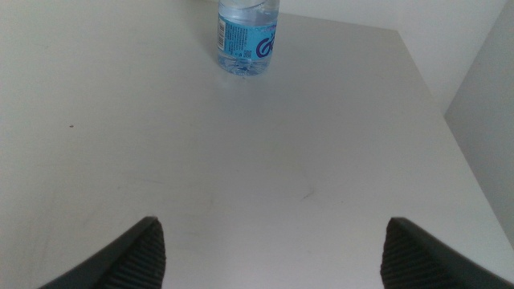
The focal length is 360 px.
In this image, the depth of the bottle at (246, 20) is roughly 0.382 metres.
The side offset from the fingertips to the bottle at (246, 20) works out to 0.018 metres left.
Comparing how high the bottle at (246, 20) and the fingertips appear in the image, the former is higher.
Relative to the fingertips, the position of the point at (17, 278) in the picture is lower.
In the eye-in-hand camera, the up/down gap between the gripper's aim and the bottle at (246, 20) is 0.064 metres up.
